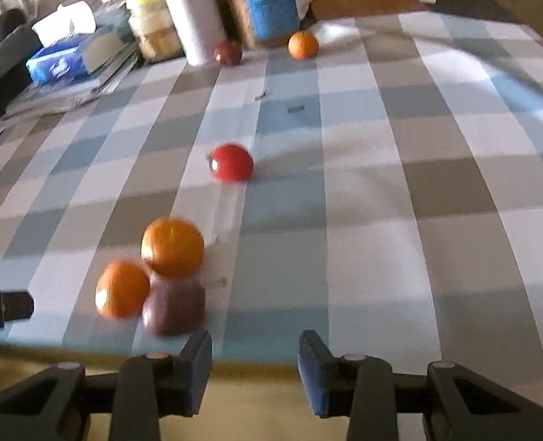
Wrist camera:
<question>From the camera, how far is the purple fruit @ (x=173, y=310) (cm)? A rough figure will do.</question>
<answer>23 centimeters</answer>
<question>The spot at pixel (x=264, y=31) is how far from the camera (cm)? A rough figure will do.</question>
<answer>52 centimeters</answer>
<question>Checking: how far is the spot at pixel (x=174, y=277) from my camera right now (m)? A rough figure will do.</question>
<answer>0.27 meters</answer>
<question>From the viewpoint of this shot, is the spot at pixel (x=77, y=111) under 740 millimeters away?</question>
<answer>Yes</answer>
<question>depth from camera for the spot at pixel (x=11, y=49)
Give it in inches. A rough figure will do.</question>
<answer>33 inches</answer>
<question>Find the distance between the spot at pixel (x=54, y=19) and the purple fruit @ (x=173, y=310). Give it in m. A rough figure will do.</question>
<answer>0.66 meters</answer>
